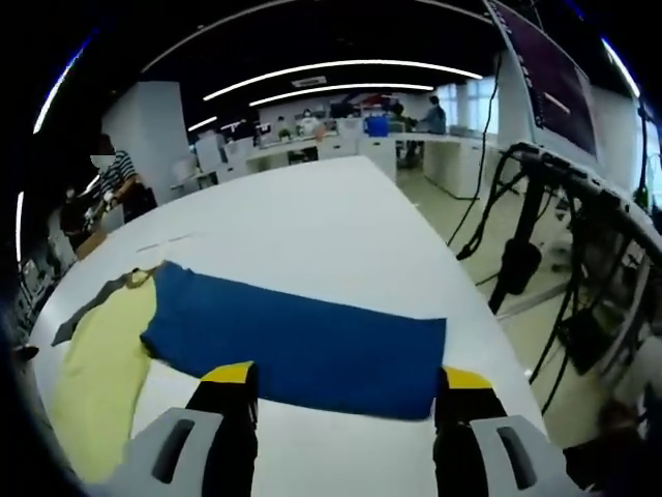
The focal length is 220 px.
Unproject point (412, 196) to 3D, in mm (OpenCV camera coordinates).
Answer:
(813, -803, 2352)

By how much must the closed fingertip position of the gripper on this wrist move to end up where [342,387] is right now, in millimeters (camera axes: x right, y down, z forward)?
(-10, 30, 11)

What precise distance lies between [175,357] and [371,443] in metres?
0.194

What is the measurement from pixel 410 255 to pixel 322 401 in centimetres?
18.6

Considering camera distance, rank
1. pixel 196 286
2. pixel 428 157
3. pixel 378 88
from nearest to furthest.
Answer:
pixel 196 286
pixel 428 157
pixel 378 88

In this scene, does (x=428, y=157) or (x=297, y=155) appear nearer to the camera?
(x=428, y=157)

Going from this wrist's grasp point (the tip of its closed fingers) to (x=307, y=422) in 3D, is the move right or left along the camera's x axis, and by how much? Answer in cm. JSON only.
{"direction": "left", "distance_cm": 3.4}

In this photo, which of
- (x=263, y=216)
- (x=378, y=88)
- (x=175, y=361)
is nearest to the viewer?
(x=175, y=361)

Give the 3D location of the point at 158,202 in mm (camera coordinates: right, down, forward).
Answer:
(-2197, -767, 1887)

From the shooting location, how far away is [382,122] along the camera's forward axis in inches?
75.03

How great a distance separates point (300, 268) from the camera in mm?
256

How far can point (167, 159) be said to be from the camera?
1.984 m

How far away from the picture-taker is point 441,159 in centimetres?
236.7

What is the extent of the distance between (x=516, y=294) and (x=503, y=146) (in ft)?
8.883

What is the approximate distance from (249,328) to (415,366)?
0.147m

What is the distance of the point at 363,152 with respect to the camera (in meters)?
2.005

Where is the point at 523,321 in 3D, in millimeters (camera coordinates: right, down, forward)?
(1021, 310, 890)

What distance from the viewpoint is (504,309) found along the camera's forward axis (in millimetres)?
989

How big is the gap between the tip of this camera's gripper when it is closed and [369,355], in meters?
0.033

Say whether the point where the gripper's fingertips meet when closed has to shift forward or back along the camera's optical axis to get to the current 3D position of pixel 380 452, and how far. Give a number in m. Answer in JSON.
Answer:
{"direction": "back", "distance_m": 0.029}

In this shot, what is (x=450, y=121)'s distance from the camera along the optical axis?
316.6 centimetres

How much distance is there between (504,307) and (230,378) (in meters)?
1.360

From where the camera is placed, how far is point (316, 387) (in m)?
0.140

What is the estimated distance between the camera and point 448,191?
2372 mm

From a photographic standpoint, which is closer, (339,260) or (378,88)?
(339,260)

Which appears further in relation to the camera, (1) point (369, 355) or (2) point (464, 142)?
(2) point (464, 142)

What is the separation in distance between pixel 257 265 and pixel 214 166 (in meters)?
2.424
